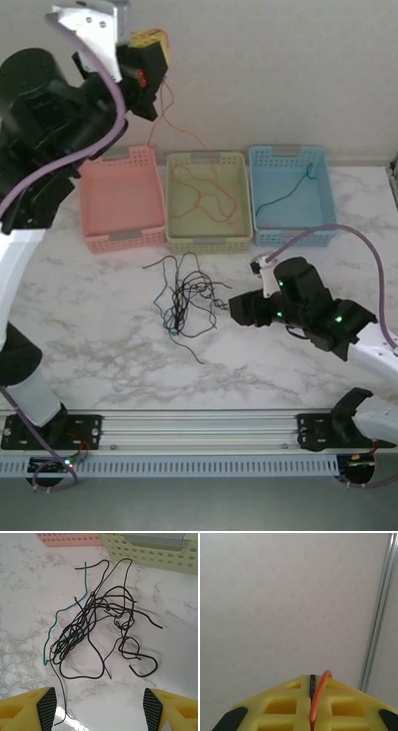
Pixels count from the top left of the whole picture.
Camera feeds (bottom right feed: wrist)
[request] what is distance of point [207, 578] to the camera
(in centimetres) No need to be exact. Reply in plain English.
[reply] The depth of point [207, 578] is 42 cm.
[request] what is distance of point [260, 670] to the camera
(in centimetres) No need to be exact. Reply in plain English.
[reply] The depth of point [260, 670] is 59 cm.
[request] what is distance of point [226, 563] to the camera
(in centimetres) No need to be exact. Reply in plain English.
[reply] The depth of point [226, 563] is 43 cm.
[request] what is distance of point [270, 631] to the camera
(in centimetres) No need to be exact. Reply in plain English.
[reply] The depth of point [270, 631] is 56 cm.
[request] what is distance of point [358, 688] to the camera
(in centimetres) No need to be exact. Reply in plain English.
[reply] The depth of point [358, 688] is 93 cm.
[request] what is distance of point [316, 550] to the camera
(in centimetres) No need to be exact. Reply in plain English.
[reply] The depth of point [316, 550] is 54 cm.
